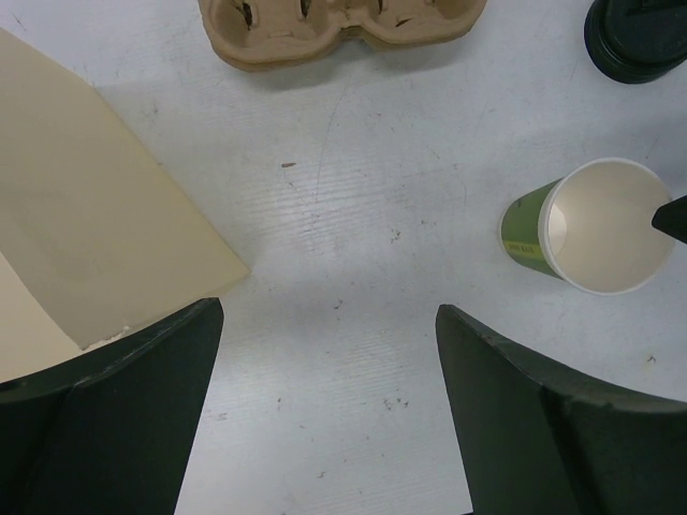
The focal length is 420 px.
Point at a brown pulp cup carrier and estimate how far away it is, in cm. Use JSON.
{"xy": [256, 34], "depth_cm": 34.2}
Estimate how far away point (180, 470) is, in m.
0.12
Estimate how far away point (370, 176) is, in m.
0.37
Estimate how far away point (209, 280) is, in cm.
26.8
